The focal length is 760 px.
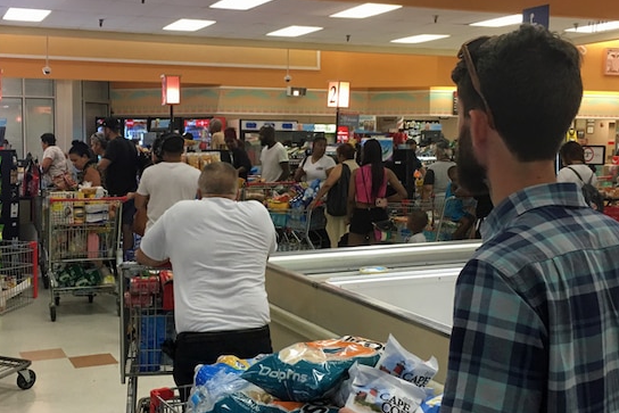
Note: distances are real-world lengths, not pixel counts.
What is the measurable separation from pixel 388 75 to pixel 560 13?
789 cm

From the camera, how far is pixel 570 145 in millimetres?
7206

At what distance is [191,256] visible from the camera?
10.6 feet

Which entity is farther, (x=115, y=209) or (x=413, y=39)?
(x=413, y=39)

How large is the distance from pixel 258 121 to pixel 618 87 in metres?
8.18

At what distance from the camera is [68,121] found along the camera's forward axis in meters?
18.8

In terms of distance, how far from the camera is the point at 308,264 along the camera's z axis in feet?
11.6

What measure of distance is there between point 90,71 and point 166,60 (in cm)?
163

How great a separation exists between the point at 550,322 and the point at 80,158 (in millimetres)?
8526

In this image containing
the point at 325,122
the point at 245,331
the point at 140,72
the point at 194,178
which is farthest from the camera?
the point at 325,122

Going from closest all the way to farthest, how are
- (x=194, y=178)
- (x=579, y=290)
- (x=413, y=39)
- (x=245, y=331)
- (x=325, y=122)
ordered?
(x=579, y=290)
(x=245, y=331)
(x=194, y=178)
(x=413, y=39)
(x=325, y=122)

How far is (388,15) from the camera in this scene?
10.6 meters

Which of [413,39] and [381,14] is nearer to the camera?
[381,14]

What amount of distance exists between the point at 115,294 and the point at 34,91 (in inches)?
524

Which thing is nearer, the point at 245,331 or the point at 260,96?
the point at 245,331

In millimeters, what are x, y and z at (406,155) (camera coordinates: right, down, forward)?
(1335, -704, 10509)

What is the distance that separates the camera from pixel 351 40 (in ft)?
45.1

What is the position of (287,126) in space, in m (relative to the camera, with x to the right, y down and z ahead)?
(-0.53, -1.87, 17.83)

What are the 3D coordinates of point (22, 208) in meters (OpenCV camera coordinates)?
(-3.52, 0.03, 9.15)

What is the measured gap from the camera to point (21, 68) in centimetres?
1512

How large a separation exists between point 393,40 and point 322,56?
4206 millimetres

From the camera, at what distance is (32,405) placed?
15.4 feet

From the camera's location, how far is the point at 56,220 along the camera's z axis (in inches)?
266
